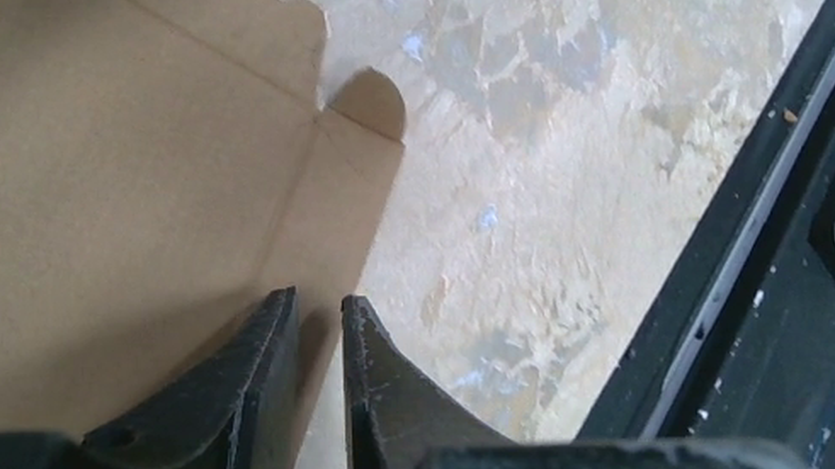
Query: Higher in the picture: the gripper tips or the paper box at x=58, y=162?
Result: the paper box at x=58, y=162
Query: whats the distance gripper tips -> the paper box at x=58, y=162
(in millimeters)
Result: around 63 mm
